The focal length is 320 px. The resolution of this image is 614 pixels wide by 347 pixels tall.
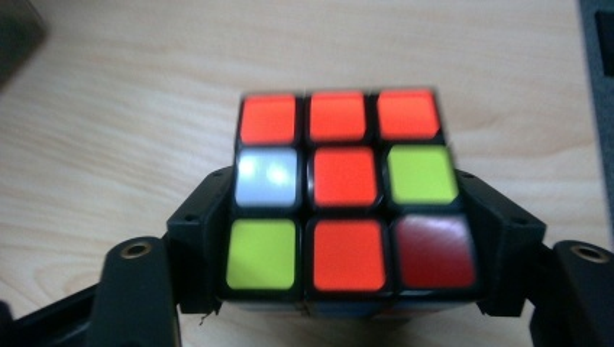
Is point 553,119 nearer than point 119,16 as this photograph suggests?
Yes

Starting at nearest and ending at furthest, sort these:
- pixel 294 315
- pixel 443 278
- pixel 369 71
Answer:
pixel 443 278 → pixel 294 315 → pixel 369 71

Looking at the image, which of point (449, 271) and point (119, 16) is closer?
point (449, 271)

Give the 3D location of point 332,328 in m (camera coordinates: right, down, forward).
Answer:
(0.009, 0.056, 0.112)

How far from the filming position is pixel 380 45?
0.585 ft

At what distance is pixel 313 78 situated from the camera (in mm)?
169

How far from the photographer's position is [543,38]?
0.174 m

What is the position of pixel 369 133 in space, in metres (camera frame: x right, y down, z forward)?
(0.015, -0.009, 0.073)

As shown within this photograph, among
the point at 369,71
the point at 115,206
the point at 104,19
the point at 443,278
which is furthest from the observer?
the point at 104,19

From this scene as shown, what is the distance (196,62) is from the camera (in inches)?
7.08

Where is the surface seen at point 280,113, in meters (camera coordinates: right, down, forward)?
(-0.006, -0.014, 0.076)

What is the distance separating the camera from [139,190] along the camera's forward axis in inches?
5.62

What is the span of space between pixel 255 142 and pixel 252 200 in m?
0.014

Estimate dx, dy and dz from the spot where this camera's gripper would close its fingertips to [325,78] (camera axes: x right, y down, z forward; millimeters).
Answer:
(1, -57, 56)

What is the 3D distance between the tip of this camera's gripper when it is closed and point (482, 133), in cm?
8.5

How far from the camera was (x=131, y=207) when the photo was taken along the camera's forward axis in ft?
0.456

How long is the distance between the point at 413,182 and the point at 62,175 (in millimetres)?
161

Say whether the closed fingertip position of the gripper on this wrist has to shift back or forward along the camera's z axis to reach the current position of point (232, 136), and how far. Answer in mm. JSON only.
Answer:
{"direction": "forward", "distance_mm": 42}

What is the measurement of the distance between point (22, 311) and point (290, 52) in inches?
6.63

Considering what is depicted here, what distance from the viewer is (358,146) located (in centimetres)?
7.1

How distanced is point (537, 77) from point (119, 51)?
23.5 centimetres

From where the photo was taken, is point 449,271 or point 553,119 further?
point 553,119

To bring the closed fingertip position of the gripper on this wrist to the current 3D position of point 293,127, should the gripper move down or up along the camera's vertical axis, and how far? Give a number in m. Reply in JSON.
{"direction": "up", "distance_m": 0.017}

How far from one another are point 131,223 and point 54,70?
4.72 inches

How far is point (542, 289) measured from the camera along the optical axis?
6.3cm

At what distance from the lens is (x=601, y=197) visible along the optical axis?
5.11 inches

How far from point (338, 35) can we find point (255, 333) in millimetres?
160
